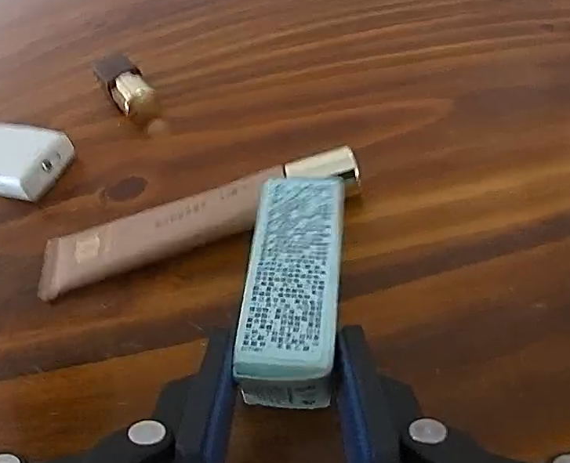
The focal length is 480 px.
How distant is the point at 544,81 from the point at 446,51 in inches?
2.06

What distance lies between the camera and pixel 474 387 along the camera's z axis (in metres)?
0.123

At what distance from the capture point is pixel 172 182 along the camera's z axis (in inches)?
7.86

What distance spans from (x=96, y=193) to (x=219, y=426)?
0.489 feet

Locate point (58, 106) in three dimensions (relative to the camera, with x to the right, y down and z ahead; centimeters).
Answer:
(-14.0, -7.7, 26.9)

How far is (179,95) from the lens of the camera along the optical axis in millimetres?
241

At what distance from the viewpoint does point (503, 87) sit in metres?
0.197

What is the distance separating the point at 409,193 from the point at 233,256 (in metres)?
0.067

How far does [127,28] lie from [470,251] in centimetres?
28.8

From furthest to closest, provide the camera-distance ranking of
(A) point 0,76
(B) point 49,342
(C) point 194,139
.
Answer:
(A) point 0,76
(C) point 194,139
(B) point 49,342

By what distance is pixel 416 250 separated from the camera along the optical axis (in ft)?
0.509

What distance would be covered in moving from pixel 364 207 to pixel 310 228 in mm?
39

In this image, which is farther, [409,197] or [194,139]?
[194,139]

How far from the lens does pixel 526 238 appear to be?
0.148 meters

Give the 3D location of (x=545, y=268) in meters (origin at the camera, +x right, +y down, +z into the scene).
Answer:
(0.084, 0.012, 0.139)

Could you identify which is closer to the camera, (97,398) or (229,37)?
(97,398)

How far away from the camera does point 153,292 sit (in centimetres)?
16.6

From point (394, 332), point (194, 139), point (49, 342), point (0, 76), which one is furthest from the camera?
point (0, 76)

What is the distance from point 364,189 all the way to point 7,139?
0.191 m

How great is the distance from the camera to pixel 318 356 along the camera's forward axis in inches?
4.29

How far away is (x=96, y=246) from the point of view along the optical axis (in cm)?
17.5

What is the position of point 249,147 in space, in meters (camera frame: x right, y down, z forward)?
(-0.015, -0.036, 0.203)

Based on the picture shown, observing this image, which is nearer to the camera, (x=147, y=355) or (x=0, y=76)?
(x=147, y=355)
